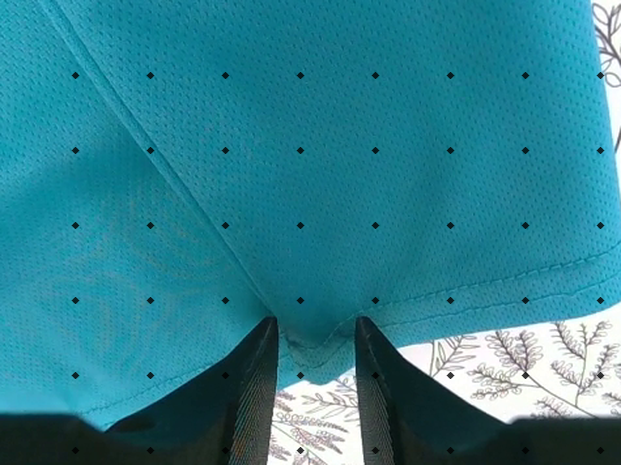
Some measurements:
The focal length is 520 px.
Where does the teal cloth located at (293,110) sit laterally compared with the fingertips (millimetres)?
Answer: left: 4 millimeters
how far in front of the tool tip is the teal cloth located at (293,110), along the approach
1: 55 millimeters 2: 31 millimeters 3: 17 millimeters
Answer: 3: 17 millimeters
